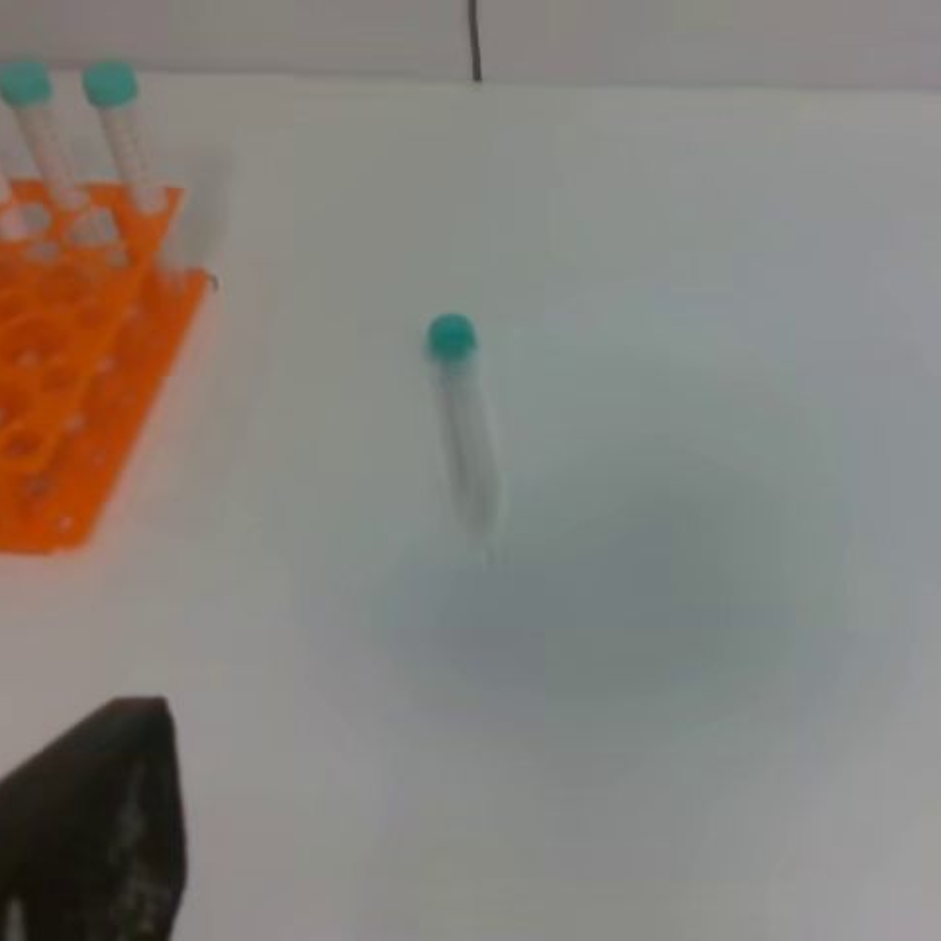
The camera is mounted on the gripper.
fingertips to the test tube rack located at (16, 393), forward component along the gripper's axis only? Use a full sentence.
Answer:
The axial distance from the jaws to the test tube rack located at (16, 393) is 33.8 centimeters.
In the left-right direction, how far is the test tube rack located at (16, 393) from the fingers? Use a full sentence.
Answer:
To be in line with the test tube rack located at (16, 393), the fingertips should slide 19.3 centimeters to the left.
